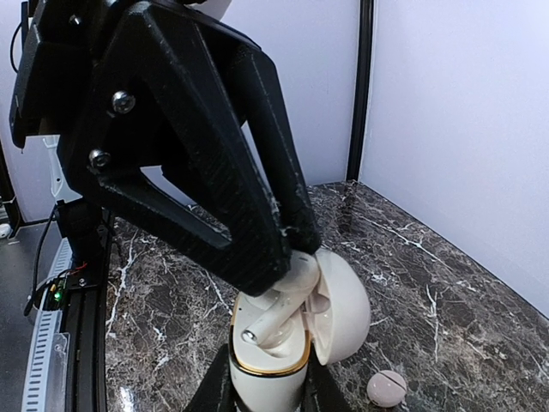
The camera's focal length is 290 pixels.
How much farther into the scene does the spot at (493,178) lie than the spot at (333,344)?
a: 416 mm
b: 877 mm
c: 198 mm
a: 416 mm
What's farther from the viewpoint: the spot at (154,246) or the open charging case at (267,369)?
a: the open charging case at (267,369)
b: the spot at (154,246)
b: the spot at (154,246)
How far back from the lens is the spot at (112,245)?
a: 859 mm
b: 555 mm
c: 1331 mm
b: 555 mm
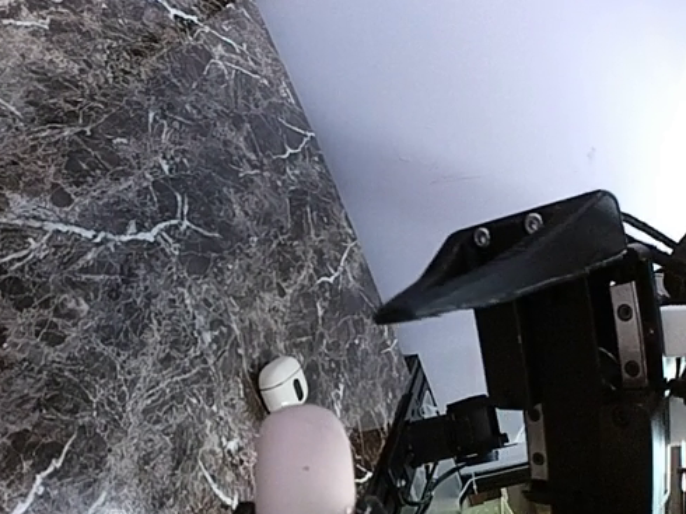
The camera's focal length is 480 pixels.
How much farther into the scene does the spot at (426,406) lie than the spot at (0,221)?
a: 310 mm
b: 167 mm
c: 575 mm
c: 575 mm
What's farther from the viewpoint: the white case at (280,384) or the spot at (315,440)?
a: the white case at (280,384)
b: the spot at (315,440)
a: the white case at (280,384)
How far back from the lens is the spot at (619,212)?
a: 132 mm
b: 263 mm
a: 132 mm
